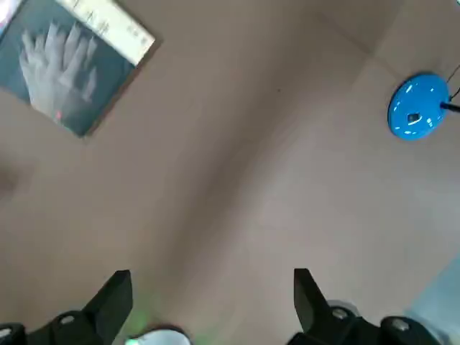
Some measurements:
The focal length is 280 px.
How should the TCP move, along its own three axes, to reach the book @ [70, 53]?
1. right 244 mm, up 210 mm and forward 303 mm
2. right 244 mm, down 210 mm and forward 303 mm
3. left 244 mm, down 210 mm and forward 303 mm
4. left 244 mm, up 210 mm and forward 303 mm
4
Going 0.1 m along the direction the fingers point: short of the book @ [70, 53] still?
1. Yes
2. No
1
